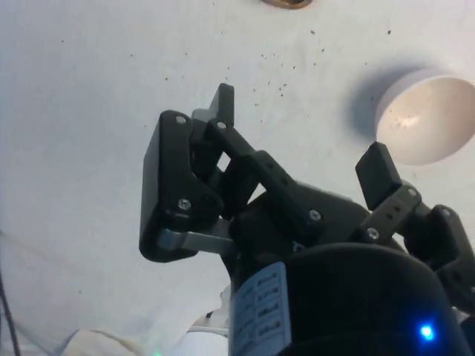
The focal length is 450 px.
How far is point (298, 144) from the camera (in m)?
0.575
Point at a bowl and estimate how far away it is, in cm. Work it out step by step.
Location: (426, 117)
Edges: (424, 68), (424, 164)
Apparent size = 164 - 68 = 96 px
Actual size ≈ 11.6 cm
Depth = focal length · actual size / apparent size = 450 · 11.6 / 96 = 54.4 cm
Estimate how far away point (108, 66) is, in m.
0.490
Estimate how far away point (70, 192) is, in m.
0.599
